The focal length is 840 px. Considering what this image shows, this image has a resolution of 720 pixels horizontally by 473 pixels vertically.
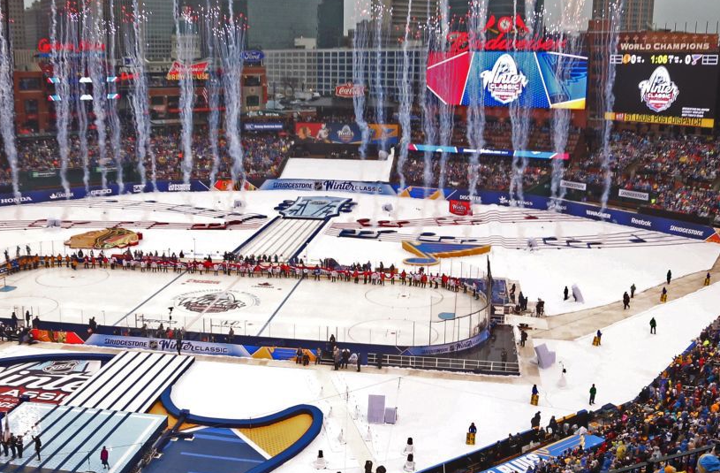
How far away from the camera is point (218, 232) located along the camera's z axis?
54744 mm

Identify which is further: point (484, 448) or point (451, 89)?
point (451, 89)

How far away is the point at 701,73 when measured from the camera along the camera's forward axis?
62210 mm

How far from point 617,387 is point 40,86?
6508 cm

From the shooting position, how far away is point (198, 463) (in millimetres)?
23788

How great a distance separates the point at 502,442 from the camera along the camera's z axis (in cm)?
2443

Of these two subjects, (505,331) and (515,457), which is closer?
(515,457)

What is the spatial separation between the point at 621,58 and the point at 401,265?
31.2m

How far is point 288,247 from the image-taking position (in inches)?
1994

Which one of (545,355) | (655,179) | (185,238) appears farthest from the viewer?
(655,179)

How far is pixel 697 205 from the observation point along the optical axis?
56.4 meters

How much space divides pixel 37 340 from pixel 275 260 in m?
14.9

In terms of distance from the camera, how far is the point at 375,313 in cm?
3703

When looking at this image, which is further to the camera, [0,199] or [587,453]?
[0,199]

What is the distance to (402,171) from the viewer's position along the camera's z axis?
243 ft

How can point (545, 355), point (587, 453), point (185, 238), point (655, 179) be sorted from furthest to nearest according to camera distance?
point (655, 179), point (185, 238), point (545, 355), point (587, 453)

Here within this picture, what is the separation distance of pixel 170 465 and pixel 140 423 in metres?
2.54

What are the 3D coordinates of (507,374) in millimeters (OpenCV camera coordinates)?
(5287, 4988, 30542)

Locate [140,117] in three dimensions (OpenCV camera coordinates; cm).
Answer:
(-2089, -1127, 7800)

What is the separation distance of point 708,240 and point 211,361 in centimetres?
3487

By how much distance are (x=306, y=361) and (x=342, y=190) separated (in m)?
41.6

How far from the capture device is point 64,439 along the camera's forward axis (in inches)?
959

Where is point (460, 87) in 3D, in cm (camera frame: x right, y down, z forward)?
(853, -1273, 7220)
